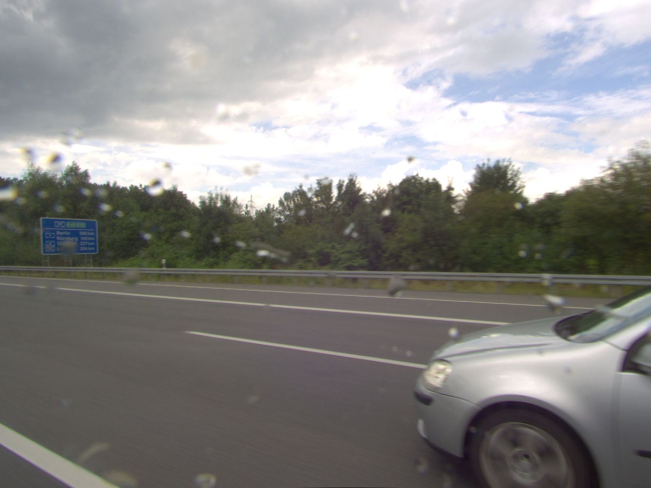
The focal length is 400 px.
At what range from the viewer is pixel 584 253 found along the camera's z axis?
22.6m

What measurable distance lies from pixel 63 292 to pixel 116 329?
1125cm

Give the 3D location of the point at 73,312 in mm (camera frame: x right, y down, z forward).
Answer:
(-6892, 1828, 11337)

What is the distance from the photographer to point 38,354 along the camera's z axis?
6.50 metres

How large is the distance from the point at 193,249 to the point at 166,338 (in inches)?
1410

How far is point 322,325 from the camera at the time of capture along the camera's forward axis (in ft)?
28.4

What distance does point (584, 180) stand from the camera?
74.0 ft

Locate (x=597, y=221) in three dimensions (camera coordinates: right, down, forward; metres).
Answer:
(15.97, -1.25, 22.61)

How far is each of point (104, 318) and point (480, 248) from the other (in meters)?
22.3

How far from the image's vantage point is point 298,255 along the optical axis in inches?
1305

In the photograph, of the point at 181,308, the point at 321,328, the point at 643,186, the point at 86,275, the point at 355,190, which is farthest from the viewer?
the point at 355,190

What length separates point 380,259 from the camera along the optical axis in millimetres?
29886

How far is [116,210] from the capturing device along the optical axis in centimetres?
5472

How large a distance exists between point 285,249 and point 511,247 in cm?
1773

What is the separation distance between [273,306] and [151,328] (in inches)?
159

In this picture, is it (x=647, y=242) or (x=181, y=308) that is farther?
(x=647, y=242)

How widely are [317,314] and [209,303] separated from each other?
4542 mm

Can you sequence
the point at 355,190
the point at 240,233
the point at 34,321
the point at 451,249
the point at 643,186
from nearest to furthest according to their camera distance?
1. the point at 34,321
2. the point at 643,186
3. the point at 451,249
4. the point at 240,233
5. the point at 355,190

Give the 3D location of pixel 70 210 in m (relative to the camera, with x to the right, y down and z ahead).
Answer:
(-37.48, -4.75, 61.22)

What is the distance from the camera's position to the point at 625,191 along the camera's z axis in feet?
66.9

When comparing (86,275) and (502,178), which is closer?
(86,275)

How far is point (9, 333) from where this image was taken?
8.24m

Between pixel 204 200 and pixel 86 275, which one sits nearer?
pixel 86 275
